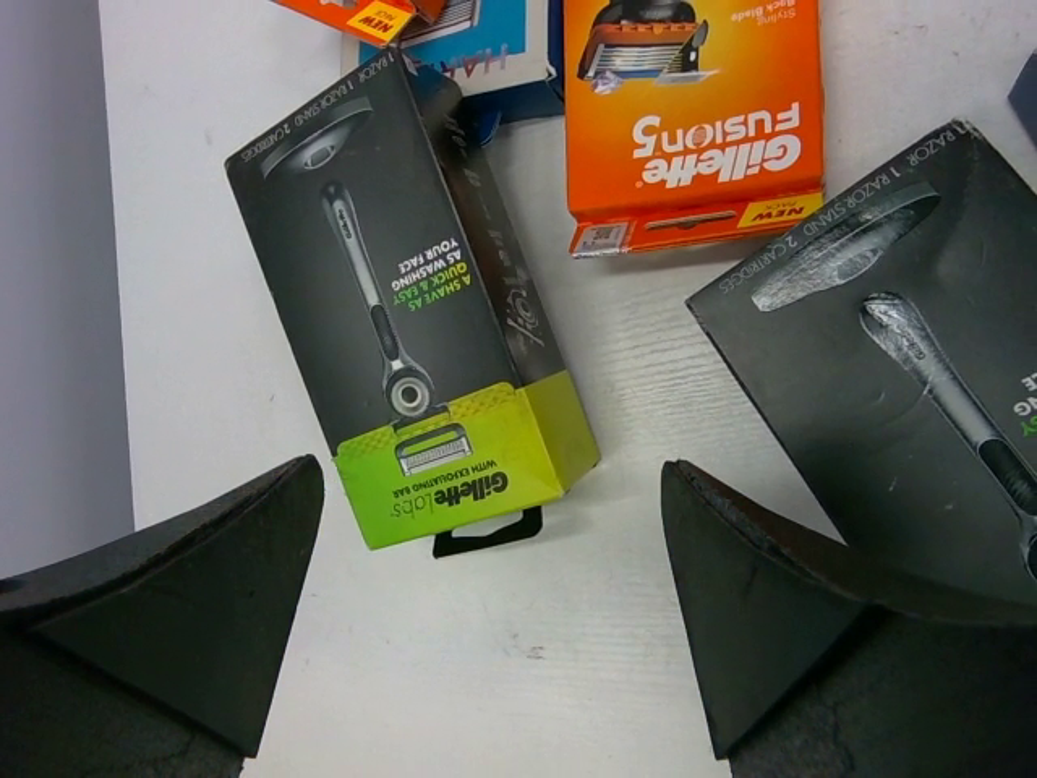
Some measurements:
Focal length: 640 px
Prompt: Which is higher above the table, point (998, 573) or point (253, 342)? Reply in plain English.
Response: It's point (998, 573).

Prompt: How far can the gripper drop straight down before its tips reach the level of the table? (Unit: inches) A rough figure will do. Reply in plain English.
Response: The tips are 6 inches up.

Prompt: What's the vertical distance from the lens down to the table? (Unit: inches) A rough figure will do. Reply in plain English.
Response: It's 11 inches up.

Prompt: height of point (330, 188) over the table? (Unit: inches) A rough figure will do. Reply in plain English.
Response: Its height is 3 inches.

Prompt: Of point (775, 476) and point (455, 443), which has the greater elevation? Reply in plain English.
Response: It's point (455, 443).

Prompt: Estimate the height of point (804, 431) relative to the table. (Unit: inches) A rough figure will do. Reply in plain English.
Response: Its height is 2 inches.

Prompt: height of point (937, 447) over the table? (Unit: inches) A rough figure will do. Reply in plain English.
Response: Its height is 2 inches.

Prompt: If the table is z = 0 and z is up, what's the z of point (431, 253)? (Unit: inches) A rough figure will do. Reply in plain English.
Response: Its height is 3 inches.

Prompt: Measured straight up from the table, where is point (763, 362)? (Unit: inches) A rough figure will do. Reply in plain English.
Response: It's 2 inches up.

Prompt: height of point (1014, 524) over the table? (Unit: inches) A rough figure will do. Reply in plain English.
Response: Its height is 2 inches.

